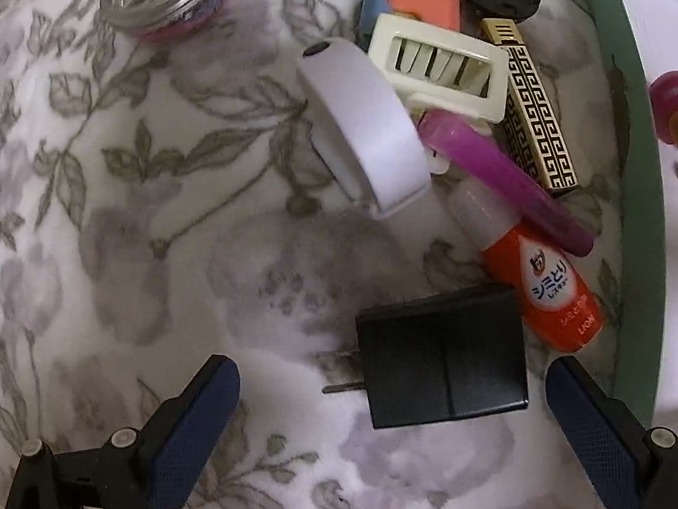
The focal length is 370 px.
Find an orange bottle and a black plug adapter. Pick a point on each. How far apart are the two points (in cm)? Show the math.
Orange bottle: pixel (543, 285), depth: about 12.2 cm
Black plug adapter: pixel (443, 358), depth: about 10.8 cm
Gap in the image plane: about 4.2 cm
Depth gap = 12.2 - 10.8 = 1.4 cm
Total distance = sqrt(gap in the image plane^2 + depth gap^2) = sqrt(4.2^2 + 1.4^2) = 4.4 cm
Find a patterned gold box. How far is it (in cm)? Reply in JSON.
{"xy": [533, 110], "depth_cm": 12.8}
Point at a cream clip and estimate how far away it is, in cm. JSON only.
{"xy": [439, 63], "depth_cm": 12.4}
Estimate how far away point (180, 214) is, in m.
0.133
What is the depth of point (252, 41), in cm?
14.3
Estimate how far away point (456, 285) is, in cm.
13.9
